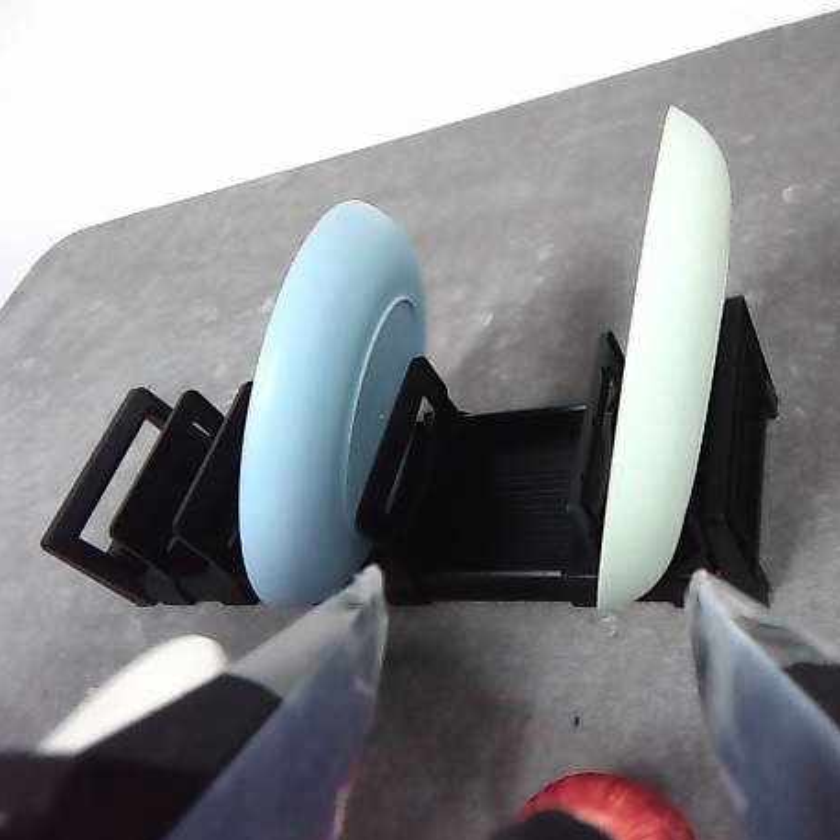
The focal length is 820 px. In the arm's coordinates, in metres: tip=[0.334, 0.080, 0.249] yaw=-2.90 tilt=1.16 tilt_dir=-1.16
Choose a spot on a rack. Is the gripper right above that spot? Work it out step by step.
Rack: pixel (490, 485)
Going straight down, the gripper lands: below the image
Error right in the image ≈ -0.114 m
Error up in the image ≈ 0.234 m
Image right, in the arm's axes = (cos(yaw), sin(yaw)) = (cos(-2.90), sin(-2.90)) = (-0.971, -0.239)
Image up, in the arm's axes = (-sin(yaw), cos(yaw)) = (0.239, -0.971)
Move = error right × image right + error up × image up = -0.114 × (-0.971, -0.239) + 0.234 × (0.239, -0.971) = (0.167, -0.200) m
Target = tip + move = (0.334, 0.080) + (0.167, -0.200) = (0.501, -0.120) m
Length of the move = √(0.167² + (-0.200)²) = 0.261 m
Lined up (within 0.02 m)? 0.261 ≥ 0.02, so no
